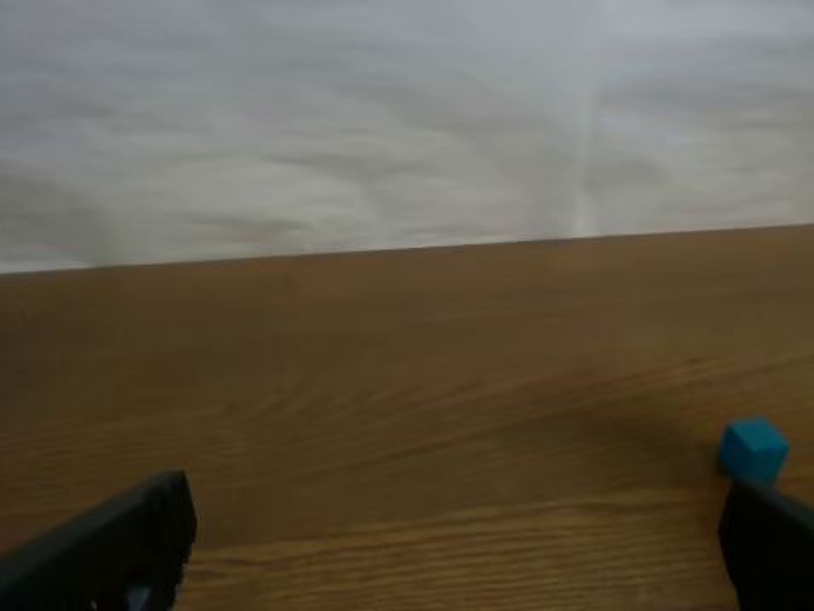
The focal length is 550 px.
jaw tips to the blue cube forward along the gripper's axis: 19.7cm
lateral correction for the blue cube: right 17.0cm
